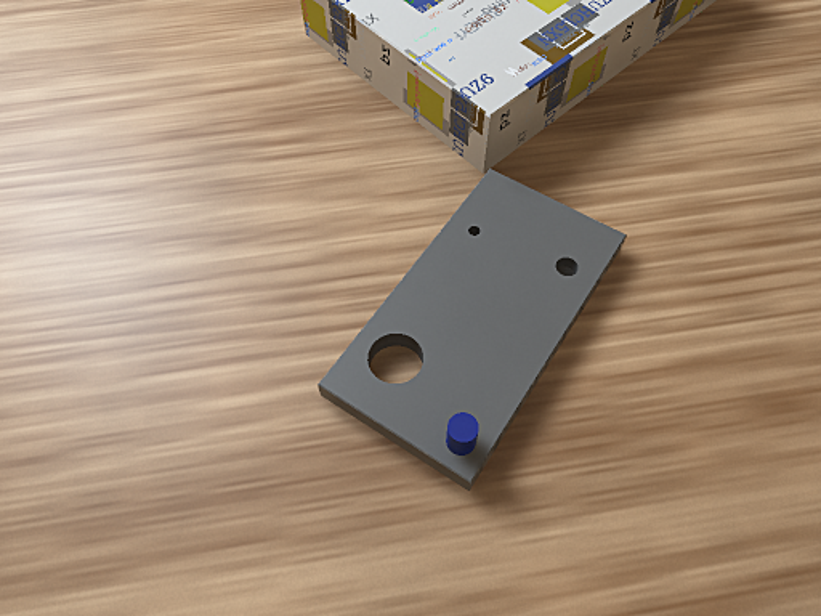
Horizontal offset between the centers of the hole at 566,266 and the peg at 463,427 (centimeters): 8.4
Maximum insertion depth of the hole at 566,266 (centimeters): 0.6
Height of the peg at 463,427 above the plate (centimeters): 1.3
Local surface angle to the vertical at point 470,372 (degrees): 90
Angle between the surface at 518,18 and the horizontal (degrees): 0
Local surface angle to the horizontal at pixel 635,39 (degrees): 90
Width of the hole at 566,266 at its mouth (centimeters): 0.9
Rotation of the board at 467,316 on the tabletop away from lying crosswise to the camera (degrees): 56
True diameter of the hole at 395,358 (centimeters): 2.0
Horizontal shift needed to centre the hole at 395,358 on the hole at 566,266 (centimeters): 7.8
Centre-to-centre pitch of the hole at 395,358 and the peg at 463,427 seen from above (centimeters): 3.9
